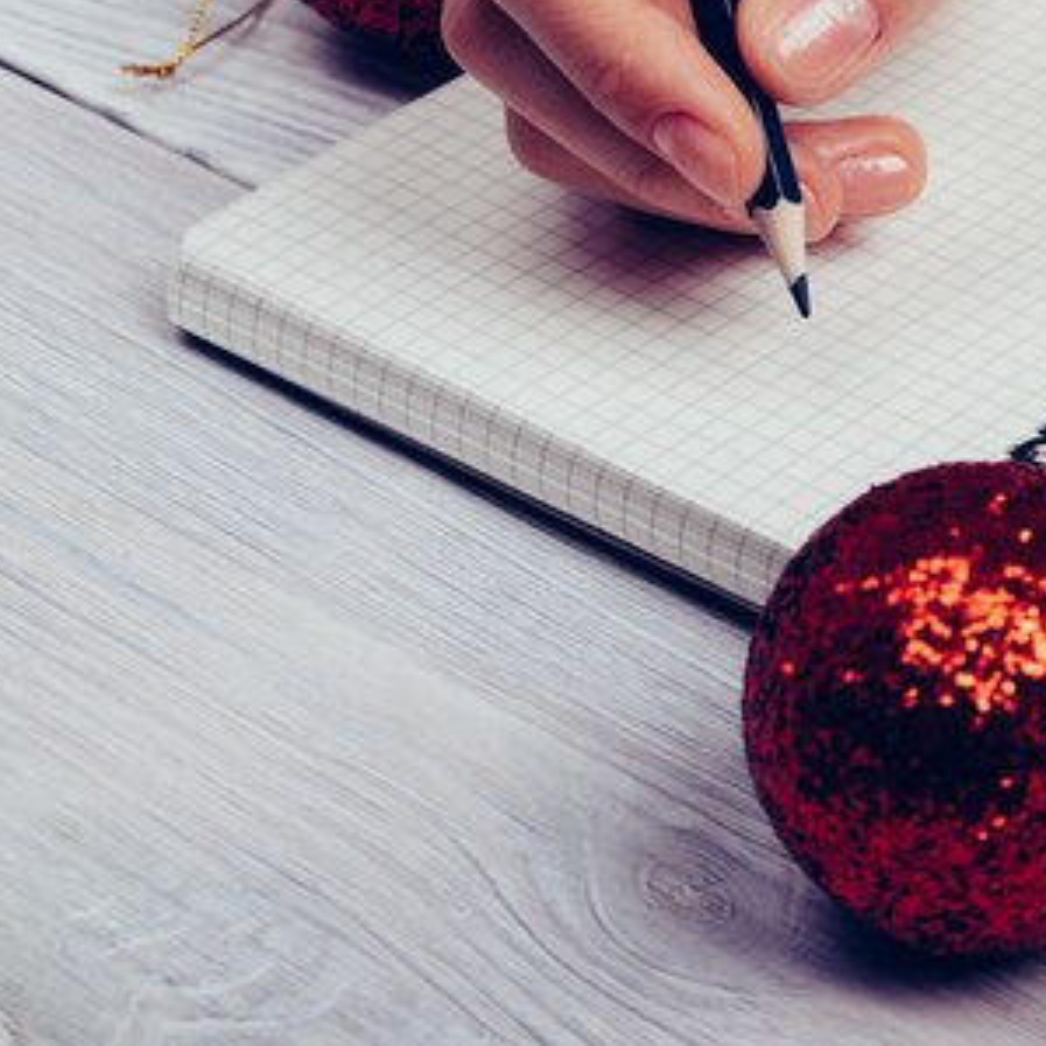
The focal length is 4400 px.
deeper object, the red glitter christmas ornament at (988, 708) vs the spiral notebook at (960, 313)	the spiral notebook
